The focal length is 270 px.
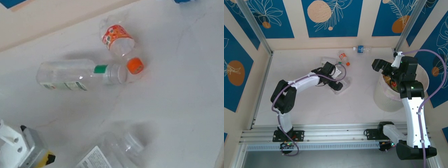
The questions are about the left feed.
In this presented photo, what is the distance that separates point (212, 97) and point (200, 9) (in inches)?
7.99

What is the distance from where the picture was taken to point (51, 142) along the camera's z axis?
1.908 ft

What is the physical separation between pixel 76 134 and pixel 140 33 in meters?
0.262

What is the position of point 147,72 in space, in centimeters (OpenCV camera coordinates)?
(7.3, -2.5, 54.0)

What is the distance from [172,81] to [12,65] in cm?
50.8

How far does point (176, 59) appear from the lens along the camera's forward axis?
51.9 centimetres

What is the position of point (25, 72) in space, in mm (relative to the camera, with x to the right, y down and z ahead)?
(-245, -34, 744)

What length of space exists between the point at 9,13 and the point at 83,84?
336 mm

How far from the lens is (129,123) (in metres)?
0.509

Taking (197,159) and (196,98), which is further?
(196,98)

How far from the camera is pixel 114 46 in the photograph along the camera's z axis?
543mm

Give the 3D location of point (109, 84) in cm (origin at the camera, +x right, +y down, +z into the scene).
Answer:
(-0.4, 0.0, 55.5)

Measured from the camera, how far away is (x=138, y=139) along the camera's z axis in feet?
1.590

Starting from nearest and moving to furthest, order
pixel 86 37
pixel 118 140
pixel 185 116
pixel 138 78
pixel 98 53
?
pixel 185 116 → pixel 118 140 → pixel 138 78 → pixel 98 53 → pixel 86 37

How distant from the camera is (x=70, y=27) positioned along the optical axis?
73.3 cm

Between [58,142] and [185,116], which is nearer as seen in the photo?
[185,116]

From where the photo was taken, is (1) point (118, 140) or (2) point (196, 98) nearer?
(2) point (196, 98)

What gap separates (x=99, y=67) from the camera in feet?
1.803

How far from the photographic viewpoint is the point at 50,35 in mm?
764

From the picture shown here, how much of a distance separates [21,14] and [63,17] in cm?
11.5

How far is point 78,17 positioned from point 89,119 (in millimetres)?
306

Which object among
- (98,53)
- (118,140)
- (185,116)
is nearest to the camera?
(185,116)

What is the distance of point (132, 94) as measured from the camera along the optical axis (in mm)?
533
